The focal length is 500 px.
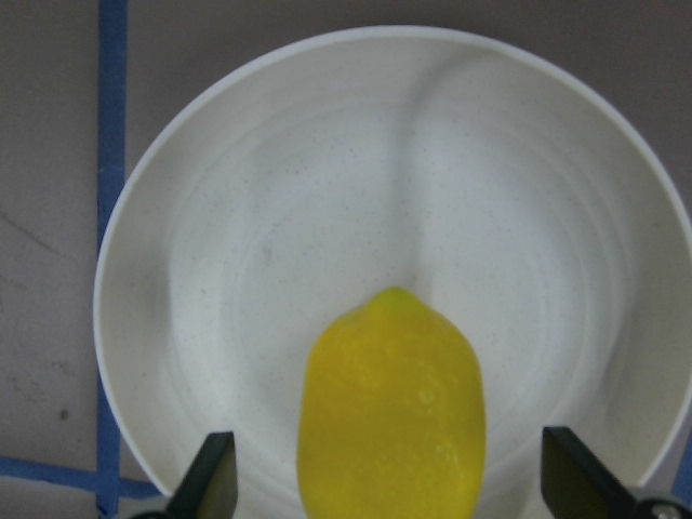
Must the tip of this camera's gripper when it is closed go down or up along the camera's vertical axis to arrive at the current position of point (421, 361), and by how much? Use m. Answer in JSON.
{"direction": "up", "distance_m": 0.031}

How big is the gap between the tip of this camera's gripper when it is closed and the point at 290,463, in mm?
58

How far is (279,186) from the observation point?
174 mm

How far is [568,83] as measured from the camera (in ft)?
0.47

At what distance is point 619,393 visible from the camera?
0.587 ft

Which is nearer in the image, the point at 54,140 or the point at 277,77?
the point at 277,77

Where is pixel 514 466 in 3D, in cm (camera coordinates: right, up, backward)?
(6.5, -8.0, -19.5)

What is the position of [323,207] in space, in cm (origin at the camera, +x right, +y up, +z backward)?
(-0.8, 1.9, -17.7)

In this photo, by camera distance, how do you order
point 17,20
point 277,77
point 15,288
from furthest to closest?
point 15,288 → point 17,20 → point 277,77

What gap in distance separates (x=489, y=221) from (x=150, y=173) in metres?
0.11

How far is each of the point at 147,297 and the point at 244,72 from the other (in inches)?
3.38

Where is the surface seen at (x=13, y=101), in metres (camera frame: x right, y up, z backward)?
(-0.119, 0.057, -0.178)

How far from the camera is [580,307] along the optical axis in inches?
7.02

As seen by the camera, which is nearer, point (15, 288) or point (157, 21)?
point (157, 21)

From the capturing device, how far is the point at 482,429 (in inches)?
5.46

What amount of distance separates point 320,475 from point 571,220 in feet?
0.38

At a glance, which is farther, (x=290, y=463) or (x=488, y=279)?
(x=290, y=463)

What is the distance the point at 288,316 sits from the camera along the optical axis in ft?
0.61

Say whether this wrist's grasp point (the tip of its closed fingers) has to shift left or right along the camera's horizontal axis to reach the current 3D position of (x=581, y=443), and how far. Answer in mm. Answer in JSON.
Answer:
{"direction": "right", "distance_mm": 49}

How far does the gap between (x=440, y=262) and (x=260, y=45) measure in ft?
0.32

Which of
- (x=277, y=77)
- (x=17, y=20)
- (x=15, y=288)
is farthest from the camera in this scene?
(x=15, y=288)

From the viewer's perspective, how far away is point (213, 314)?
187mm

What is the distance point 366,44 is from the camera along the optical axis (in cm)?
14.4

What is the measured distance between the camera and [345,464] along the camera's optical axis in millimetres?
136

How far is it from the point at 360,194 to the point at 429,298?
46 mm

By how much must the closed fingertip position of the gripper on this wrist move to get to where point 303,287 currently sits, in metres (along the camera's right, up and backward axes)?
(-0.028, 0.048, -0.024)

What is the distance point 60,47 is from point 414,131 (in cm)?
12.6
